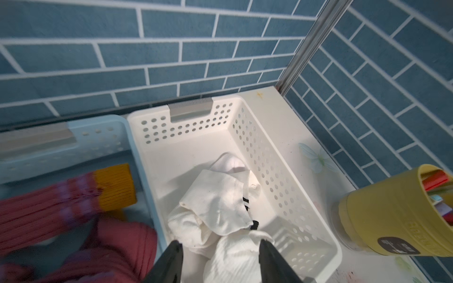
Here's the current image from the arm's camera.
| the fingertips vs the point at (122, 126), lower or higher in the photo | lower |
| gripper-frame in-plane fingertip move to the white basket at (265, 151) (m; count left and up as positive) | (-0.08, -0.04) |
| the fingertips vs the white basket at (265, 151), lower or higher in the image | lower |
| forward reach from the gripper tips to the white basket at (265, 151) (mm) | 191 |
